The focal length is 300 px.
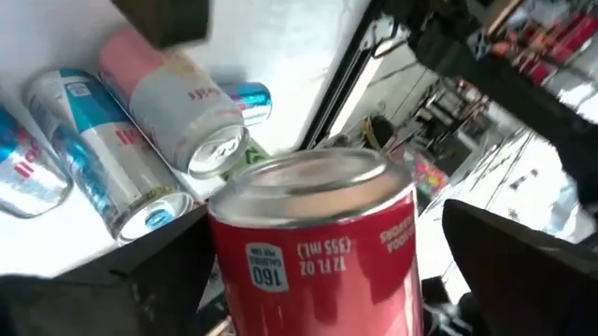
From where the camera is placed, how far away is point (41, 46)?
0.209 m

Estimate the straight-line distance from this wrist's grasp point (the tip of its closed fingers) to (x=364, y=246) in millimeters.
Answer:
32

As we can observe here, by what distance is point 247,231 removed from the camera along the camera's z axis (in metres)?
0.079

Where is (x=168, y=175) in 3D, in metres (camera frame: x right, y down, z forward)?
(-0.089, 0.005, 0.207)

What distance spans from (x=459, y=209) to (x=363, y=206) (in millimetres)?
40

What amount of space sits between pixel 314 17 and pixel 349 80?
222 mm

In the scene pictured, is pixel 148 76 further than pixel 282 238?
Yes

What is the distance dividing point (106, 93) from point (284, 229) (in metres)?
0.217

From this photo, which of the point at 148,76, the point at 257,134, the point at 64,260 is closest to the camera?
the point at 148,76

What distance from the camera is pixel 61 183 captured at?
238mm

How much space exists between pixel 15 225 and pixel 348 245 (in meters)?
0.370

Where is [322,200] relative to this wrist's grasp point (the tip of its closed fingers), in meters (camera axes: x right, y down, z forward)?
(-0.004, -0.010, -0.029)

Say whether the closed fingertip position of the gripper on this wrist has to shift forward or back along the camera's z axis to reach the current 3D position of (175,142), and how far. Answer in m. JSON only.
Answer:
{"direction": "forward", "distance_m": 0.094}

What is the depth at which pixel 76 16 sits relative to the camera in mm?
211

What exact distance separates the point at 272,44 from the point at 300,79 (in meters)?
0.117

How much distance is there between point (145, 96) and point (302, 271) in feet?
0.615

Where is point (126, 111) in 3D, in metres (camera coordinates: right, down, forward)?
(-0.126, -0.041, 0.220)

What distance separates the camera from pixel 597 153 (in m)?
0.355

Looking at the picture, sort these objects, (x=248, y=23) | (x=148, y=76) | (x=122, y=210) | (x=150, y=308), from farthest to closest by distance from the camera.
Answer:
1. (x=248, y=23)
2. (x=148, y=76)
3. (x=122, y=210)
4. (x=150, y=308)

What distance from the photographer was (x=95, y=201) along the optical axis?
0.624ft

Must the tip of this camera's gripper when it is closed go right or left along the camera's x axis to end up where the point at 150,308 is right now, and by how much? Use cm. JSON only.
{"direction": "left", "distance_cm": 4.2}

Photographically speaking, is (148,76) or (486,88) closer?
(148,76)

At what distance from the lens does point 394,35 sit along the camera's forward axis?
504mm

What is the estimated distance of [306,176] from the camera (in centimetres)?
9.2

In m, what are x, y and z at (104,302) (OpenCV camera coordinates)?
(-0.032, 0.022, 0.050)

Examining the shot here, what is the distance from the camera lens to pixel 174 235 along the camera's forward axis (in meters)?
0.076

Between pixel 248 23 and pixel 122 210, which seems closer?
pixel 122 210
